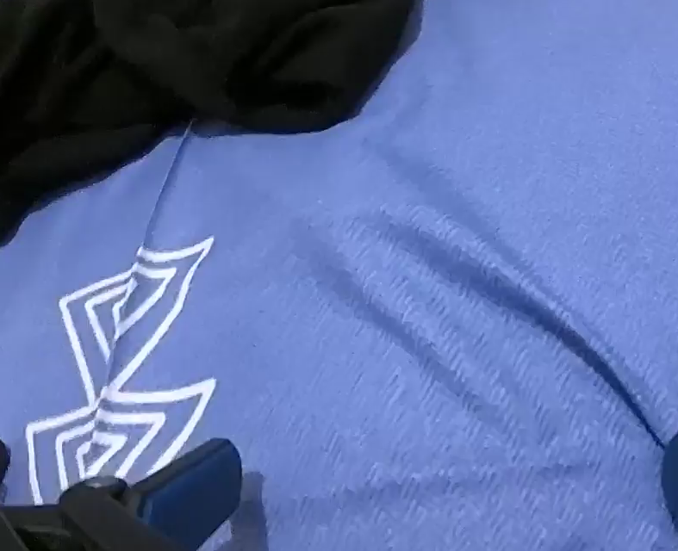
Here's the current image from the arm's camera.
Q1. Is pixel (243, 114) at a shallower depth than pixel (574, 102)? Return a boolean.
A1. False

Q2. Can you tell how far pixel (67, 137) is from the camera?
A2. Around 29.7 cm

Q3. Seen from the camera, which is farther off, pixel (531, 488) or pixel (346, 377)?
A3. Pixel (346, 377)

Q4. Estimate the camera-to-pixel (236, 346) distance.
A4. Around 19.1 cm

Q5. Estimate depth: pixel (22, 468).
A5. Around 19.9 cm

